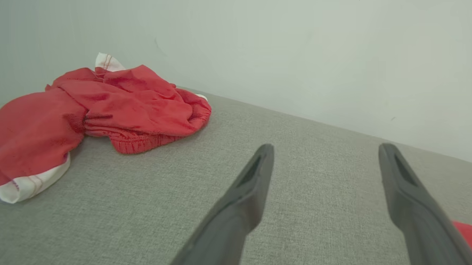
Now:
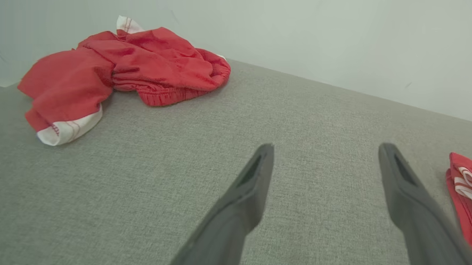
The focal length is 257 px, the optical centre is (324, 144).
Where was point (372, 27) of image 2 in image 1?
[356, 65]
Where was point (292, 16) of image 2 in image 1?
[277, 52]
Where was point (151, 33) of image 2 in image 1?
[130, 72]
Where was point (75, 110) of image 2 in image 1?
[39, 162]
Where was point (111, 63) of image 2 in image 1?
[84, 108]
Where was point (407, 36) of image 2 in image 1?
[390, 74]
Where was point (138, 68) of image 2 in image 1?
[111, 115]
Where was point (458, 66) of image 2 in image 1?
[439, 103]
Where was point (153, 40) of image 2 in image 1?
[132, 80]
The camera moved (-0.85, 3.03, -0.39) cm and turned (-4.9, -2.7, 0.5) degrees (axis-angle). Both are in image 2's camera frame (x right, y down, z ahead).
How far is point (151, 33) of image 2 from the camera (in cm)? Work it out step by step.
In image 1: (130, 72)
Lens distortion: too large to triangulate
Depth ~ 34.7 cm
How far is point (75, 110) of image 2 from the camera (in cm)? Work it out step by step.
In image 1: (39, 162)
Lens distortion: too large to triangulate
Depth ~ 21.9 cm
